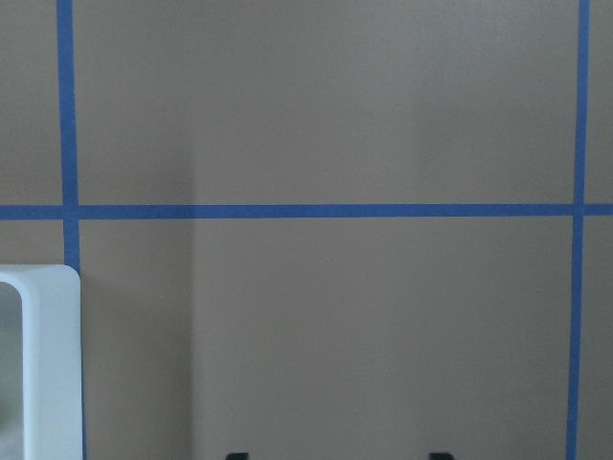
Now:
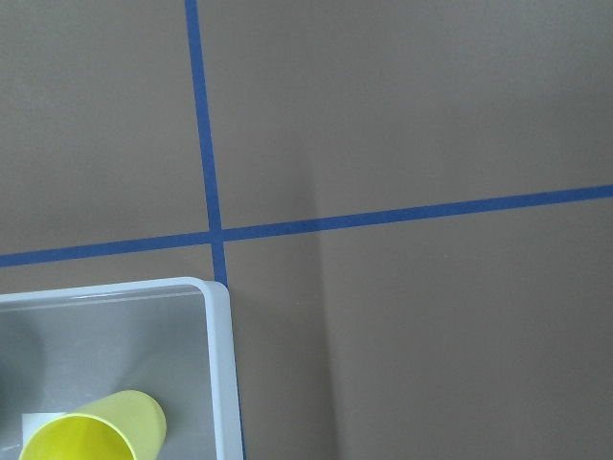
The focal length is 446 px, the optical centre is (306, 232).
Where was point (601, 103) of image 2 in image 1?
[562, 111]
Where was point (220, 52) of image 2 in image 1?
out of view
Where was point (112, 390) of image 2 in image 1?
out of view
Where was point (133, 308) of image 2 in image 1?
out of view
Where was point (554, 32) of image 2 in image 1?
[532, 17]
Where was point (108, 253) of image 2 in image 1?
out of view
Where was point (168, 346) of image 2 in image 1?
out of view
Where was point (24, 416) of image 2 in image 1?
out of view
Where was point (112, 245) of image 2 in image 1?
out of view
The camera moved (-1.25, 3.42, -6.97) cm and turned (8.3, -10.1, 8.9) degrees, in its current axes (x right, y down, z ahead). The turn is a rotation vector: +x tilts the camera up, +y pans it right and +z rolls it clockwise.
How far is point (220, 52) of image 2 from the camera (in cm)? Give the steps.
Same point in image 1: out of view, so can't triangulate
Estimated depth ≈ 41.9 cm
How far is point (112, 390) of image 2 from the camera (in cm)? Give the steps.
Same point in image 1: out of view, so can't triangulate
Estimated depth ≈ 38.8 cm
